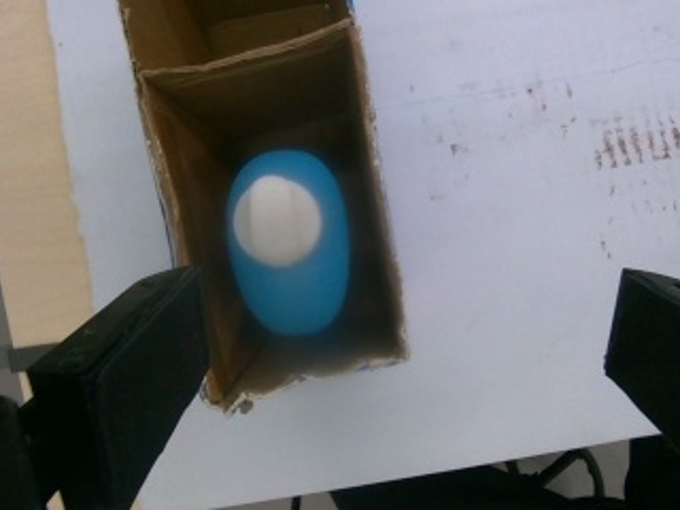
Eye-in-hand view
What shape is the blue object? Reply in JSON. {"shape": "oval"}
If I'm looking through this camera, how far away is the surface at (x=562, y=83), in cm? No need to be exact. Return JSON. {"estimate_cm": 36}
Please identify which of the surface at (x=253, y=177) and the surface at (x=409, y=100) is nearest the camera. Return JSON. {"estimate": "surface at (x=253, y=177)"}
Between the box seen at (x=383, y=228) and the spot seen at (x=290, y=245), which is further from where the shot was taken? Return JSON. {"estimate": "box"}
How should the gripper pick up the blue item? Reach in from above, grip its sides gently
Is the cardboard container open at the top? Yes, it's open.
